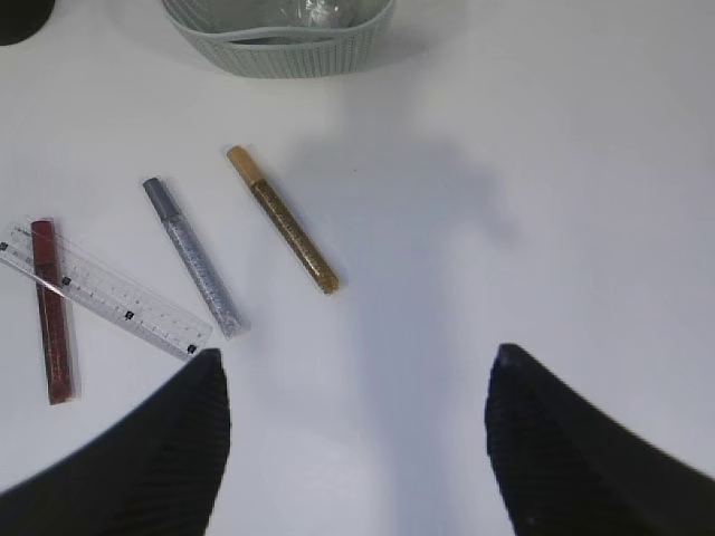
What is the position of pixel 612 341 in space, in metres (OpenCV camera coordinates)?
(0.183, 0.069, 0.398)

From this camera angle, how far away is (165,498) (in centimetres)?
8.5

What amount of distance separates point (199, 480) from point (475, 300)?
322mm

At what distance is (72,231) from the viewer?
1.336 feet

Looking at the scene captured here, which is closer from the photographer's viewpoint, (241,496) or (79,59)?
(241,496)

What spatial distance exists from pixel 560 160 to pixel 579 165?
15 millimetres

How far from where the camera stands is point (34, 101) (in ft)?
1.380

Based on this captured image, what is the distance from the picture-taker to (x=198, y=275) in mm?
392

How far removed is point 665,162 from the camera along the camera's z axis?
41.4 cm

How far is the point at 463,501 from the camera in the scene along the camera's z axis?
0.385m

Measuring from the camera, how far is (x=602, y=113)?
0.419m

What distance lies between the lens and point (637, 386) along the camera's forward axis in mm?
395

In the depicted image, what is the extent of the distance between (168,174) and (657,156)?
14.46 inches

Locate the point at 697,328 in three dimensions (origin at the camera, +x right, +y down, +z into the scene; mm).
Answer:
(244, 60, 400)

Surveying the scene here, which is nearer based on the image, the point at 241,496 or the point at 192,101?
the point at 241,496

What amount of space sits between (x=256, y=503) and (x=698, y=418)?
318 mm

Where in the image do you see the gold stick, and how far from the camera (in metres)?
(283, 220), 0.397 metres
